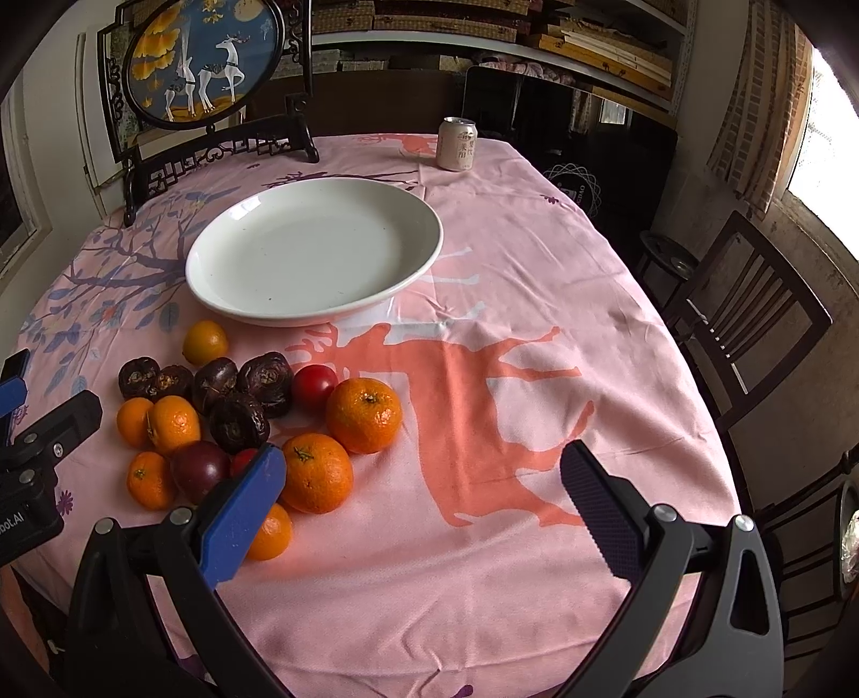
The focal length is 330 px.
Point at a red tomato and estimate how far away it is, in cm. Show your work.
Position in the image: (314, 380)
Opposite edges: (301, 408), (323, 364)
Size in pixels = sqrt((323 - 301)^2 + (408 - 364)^2) = 49 px
Physical size: about 3.1 cm
Distance = focal length * physical size / size in pixels = 330 * 3.1 / 49 = 20.9 cm
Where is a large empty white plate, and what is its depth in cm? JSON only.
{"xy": [314, 250], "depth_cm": 31.1}
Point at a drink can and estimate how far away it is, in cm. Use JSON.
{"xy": [457, 144], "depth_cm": 46.1}
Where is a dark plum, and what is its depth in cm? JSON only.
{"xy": [199, 471], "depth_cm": 14.3}
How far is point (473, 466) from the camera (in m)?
0.193
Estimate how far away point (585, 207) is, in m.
1.189
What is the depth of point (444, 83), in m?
0.910
